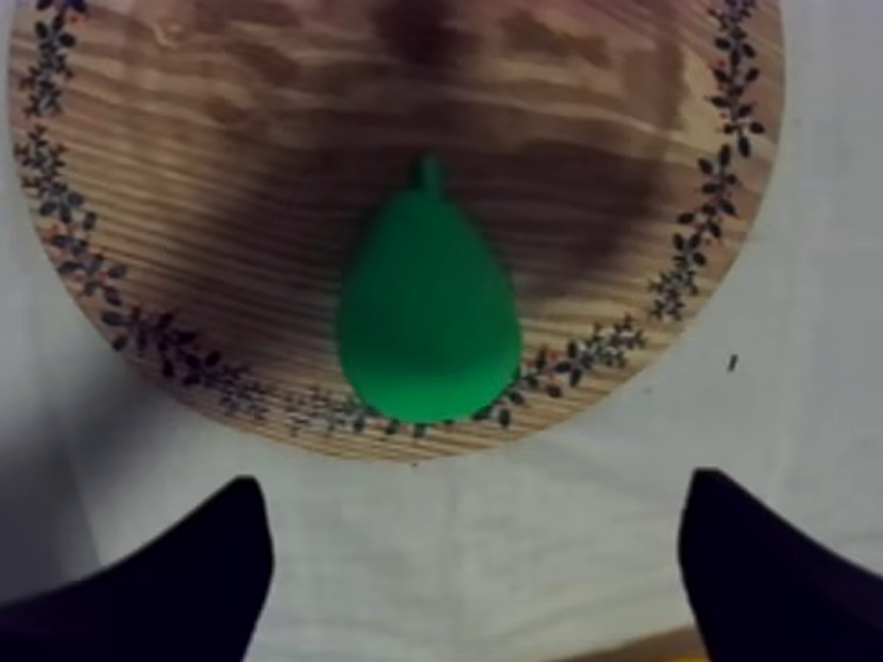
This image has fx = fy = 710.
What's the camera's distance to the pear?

About 0.213 m.

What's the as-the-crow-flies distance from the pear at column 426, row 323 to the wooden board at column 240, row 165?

Roughly 0.095 m.

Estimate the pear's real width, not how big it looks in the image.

I'd say 0.060 m.

